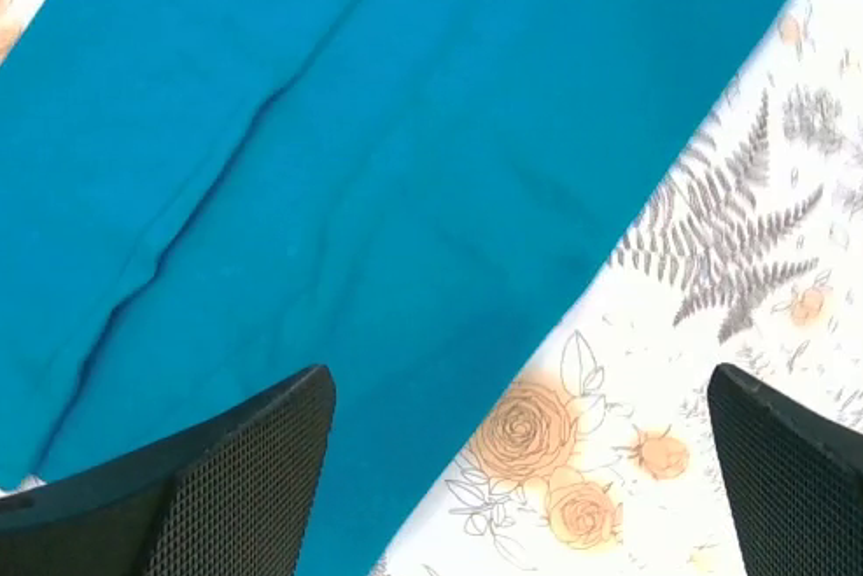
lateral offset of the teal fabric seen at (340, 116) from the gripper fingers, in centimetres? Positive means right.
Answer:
-7.2
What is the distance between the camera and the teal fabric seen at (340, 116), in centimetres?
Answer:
26.8
